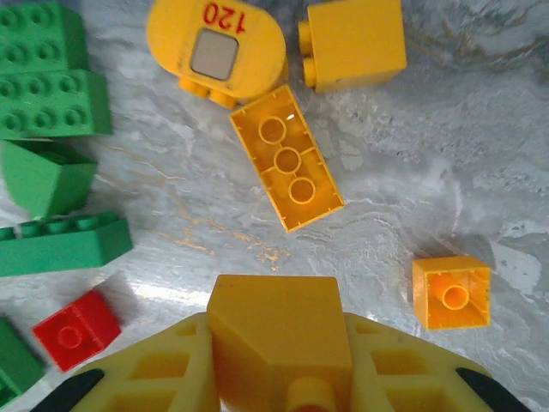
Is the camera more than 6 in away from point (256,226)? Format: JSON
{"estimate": true}
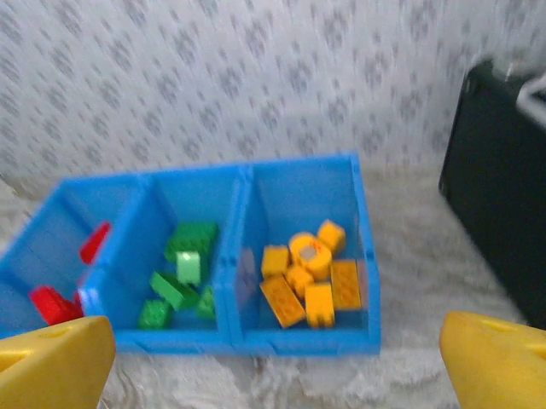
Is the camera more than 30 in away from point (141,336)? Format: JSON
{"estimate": false}
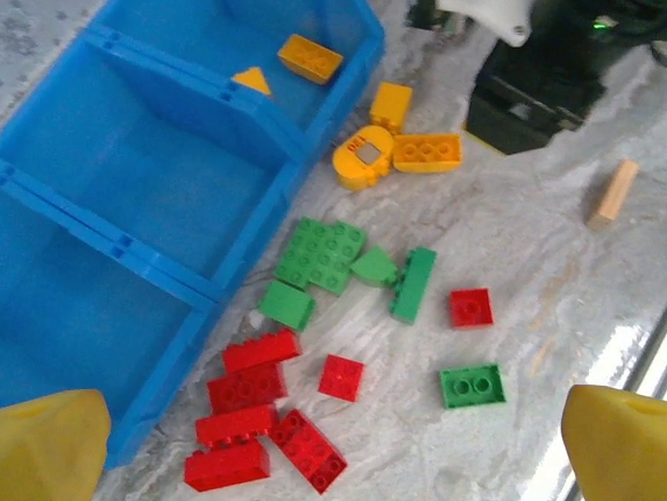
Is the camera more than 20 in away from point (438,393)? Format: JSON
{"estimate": false}
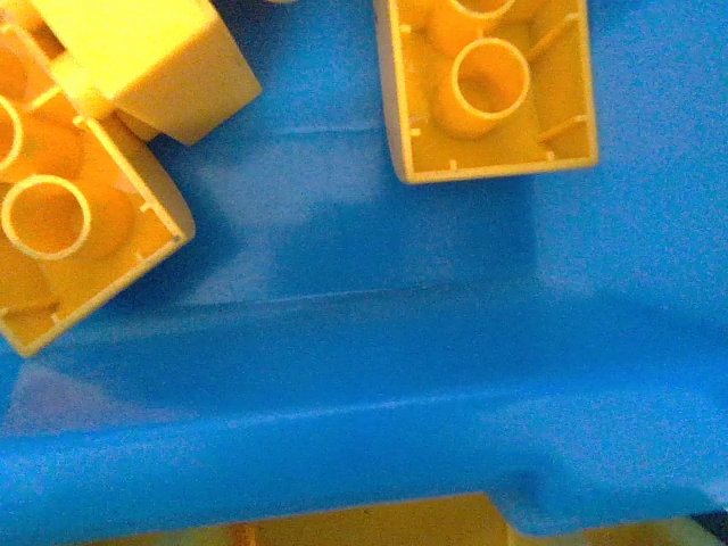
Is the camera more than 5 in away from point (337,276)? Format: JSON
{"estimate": false}
